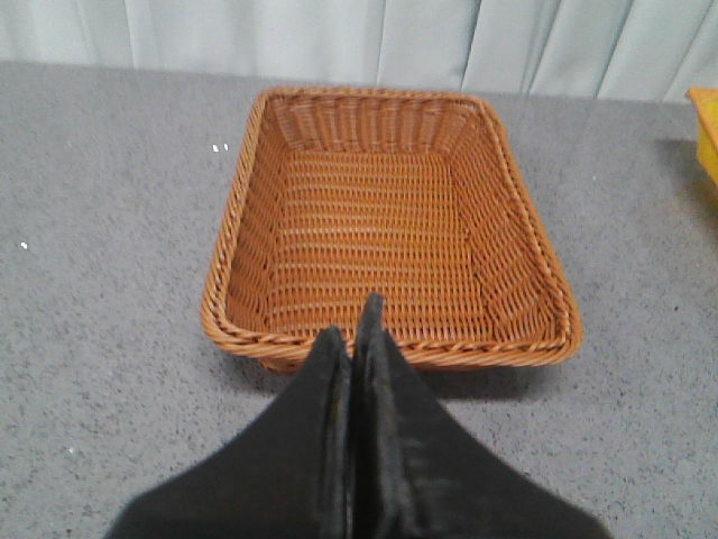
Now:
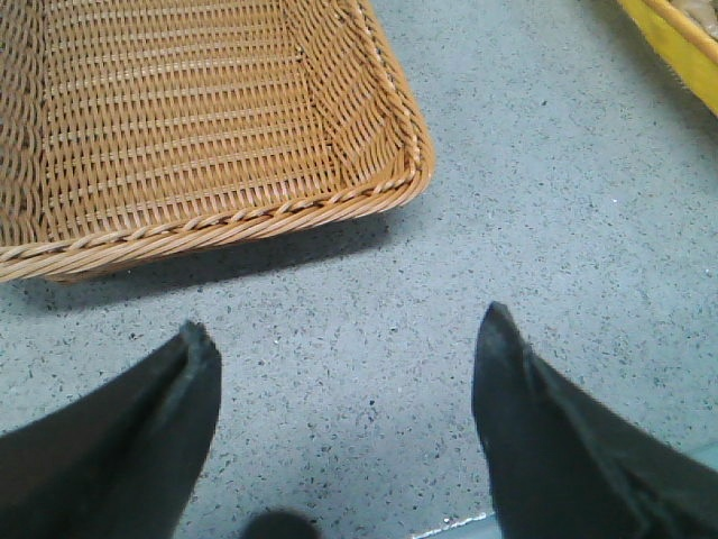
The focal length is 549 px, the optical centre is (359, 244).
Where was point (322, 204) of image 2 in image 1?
[487, 350]
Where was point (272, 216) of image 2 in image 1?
[447, 350]
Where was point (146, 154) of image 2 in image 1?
[345, 288]
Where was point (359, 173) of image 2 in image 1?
[510, 333]
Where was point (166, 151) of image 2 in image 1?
[360, 288]
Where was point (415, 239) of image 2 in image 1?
[552, 400]
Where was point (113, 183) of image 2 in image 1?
[319, 305]
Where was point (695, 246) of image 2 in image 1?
out of view
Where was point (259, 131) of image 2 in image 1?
[431, 287]
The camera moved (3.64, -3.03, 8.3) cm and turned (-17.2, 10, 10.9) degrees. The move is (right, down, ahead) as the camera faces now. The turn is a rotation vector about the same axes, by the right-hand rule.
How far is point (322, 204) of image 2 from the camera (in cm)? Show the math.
Same point in image 1: (487, 350)
Lens distortion: small
With the camera's turn undone = (487, 350) rotated by (17.2, -10, -10.9) degrees = (390, 167)
Parallax in x = 390 - 322 = 68 px
Pixels from centre = 390 - 359 = 31 px
Depth = (focal length * move right - pixels from centre * move ahead) / parallax = (549 * 3.64 - 31 * 8.3) / 68 = (1998.36 - 257.3) / 68 = 1741.06 / 68 = 25.6 cm
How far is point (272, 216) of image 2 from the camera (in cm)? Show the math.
Same point in image 1: (447, 350)
Lens distortion: small
With the camera's turn undone = (447, 350) rotated by (17.2, -10, -10.9) degrees = (352, 175)
Parallax in x = 352 - 272 = 80 px
Pixels from centre = 352 - 359 = -7 px
Depth = (focal length * move right - pixels from centre * move ahead) / parallax = (549 * 3.64 - (-7) * 8.3) / 80 = (1998.36 - (-58.1)) / 80 = 2056.46 / 80 = 25.7 cm
